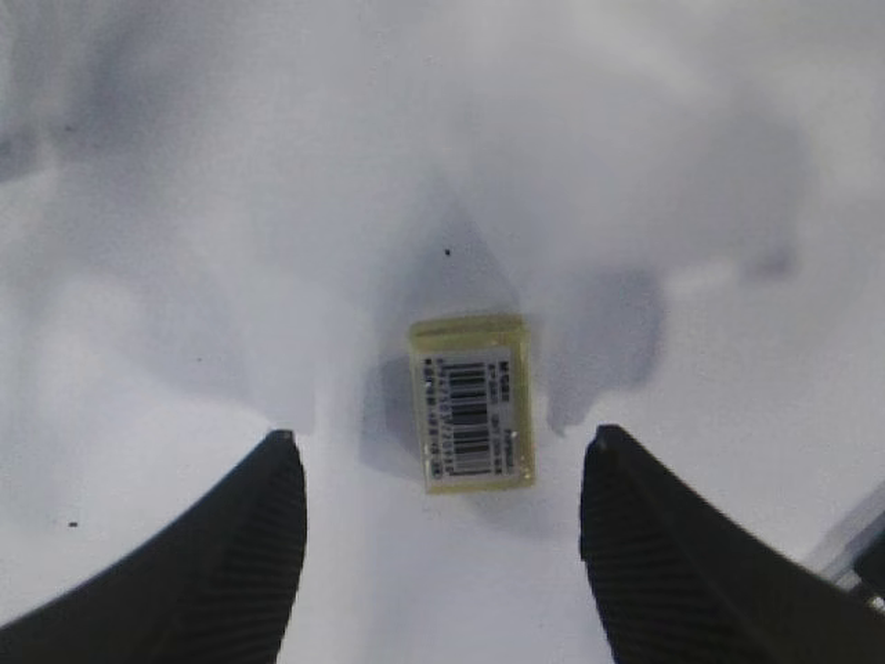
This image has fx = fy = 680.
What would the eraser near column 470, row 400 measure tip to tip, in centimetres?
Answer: 3.3 cm end to end.
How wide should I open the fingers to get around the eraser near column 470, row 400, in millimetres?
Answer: roughly 21 mm
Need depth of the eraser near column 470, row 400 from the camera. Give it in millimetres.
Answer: I'd estimate 126 mm.
